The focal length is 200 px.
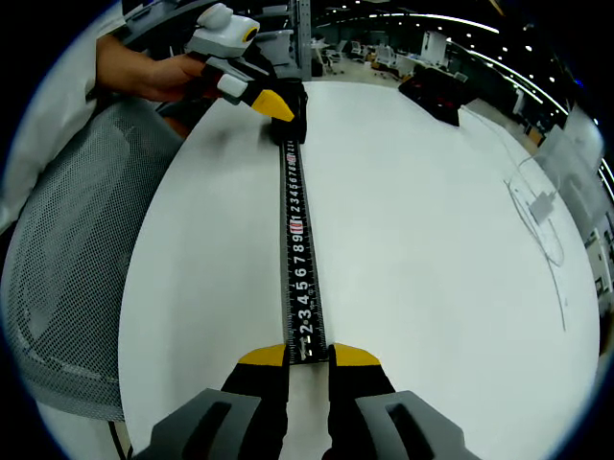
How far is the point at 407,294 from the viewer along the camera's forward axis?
0.146m

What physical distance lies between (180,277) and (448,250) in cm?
25.2

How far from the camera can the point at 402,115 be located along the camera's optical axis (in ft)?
1.052

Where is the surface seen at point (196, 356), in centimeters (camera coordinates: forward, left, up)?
(11.9, 8.7, -8.6)

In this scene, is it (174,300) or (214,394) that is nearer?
(214,394)

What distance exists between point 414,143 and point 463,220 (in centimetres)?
15.3

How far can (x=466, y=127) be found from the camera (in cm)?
34.2

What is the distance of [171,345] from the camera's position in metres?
0.121

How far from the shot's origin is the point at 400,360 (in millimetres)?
120

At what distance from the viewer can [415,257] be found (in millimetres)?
163

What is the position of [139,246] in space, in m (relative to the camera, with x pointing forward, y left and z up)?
(0.167, 0.189, -0.004)

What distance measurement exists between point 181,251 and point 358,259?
16.1 centimetres

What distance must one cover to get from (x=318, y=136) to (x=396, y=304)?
236 millimetres

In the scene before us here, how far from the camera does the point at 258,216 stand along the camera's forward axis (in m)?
0.185

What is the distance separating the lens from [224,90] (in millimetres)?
172

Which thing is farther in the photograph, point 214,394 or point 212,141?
point 212,141

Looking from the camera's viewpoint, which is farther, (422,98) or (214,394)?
(422,98)
